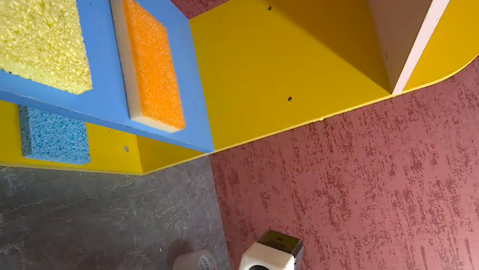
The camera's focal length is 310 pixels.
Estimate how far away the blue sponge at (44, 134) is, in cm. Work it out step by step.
Real size ≈ 7.2 cm
Edge pixels: (21, 131), (87, 140)
Apparent size = √((87 − 21)² + (140 − 131)²) = 67 px
Depth = focal length × real size / apparent size = 310 × 7.2 / 67 = 33.3 cm
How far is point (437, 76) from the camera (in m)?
0.37
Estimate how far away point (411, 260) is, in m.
0.70
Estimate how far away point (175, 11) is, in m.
0.44
